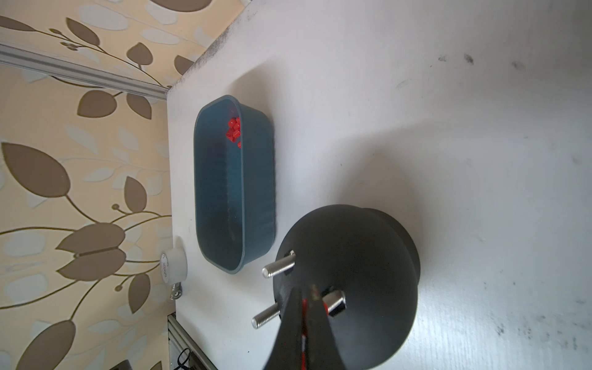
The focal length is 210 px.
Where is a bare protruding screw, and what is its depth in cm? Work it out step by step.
Position in the image: (276, 267)
Edges: (263, 275), (295, 256)
Size in the image = sqrt((295 - 263)^2 + (275 - 256)^2) = 37 px
Physical size ≈ 2.6 cm
Distance = focal length * physical size / size in the image = 210 * 2.6 / 37 = 14.8 cm
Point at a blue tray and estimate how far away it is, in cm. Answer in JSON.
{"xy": [235, 185], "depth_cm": 41.7}
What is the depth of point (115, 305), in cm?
64.1
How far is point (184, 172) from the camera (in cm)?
60.3
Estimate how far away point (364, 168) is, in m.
0.234
